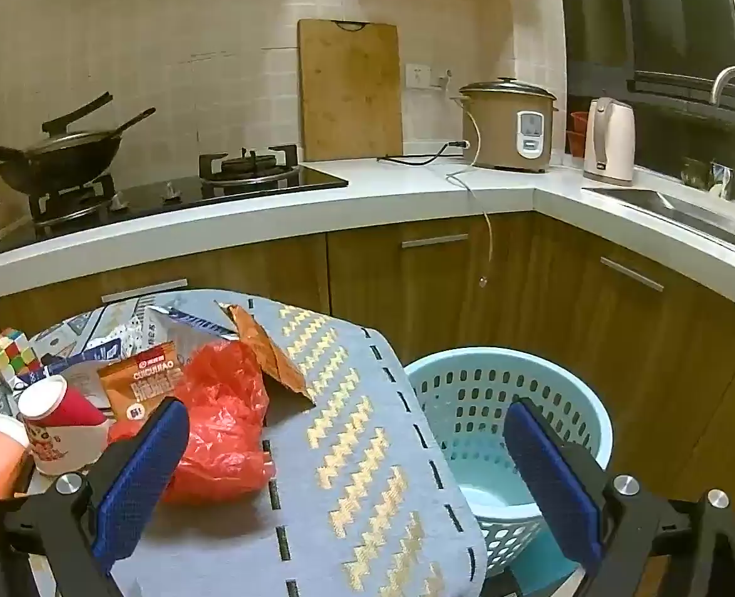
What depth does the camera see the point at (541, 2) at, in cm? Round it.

The point at (541, 2) sits about 94cm away.

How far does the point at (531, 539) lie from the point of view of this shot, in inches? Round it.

14in, roughly.

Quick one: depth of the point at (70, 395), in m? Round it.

About 0.22m from the camera.

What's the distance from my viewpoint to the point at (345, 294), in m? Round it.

It's 0.67m away.

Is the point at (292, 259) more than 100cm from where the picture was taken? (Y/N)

N

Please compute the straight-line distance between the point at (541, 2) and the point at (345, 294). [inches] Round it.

About 49in.

